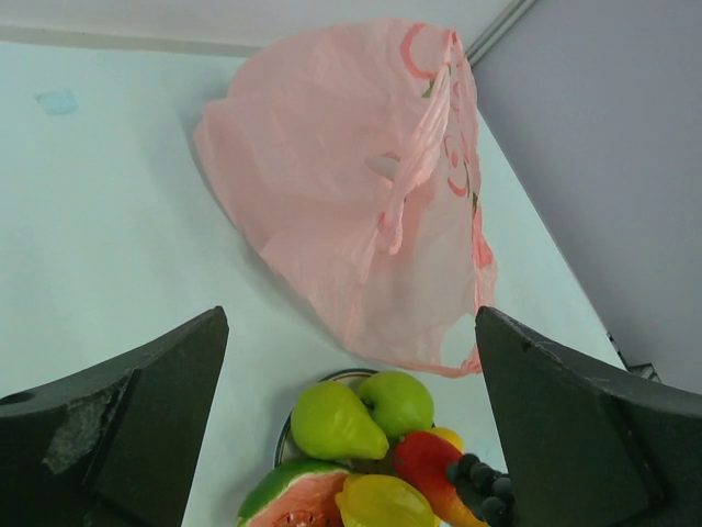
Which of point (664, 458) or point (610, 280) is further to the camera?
point (610, 280)

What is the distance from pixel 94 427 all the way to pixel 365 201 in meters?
0.313

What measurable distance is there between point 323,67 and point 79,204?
26.1 cm

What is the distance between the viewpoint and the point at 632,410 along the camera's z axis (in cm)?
6.7

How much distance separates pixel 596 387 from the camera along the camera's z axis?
8.1cm

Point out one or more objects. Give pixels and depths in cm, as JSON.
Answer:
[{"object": "pear", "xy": [335, 419], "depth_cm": 37.1}]

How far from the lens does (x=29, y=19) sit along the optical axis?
17.52 inches

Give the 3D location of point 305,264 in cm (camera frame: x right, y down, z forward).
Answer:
(-4.9, -0.3, 42.4)

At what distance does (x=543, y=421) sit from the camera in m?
0.098

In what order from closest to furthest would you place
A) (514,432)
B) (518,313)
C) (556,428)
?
1. (556,428)
2. (514,432)
3. (518,313)

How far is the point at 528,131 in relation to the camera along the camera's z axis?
0.881 m

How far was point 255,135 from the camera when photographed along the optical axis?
1.335 ft

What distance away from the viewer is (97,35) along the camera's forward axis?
1.601 ft

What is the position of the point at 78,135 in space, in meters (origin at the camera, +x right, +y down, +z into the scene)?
(-0.278, -0.132, 0.427)

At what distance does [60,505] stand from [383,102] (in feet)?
1.073

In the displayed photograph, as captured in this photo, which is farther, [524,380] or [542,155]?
[542,155]

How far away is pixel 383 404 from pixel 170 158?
0.346 metres

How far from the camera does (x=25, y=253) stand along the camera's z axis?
14.28 inches
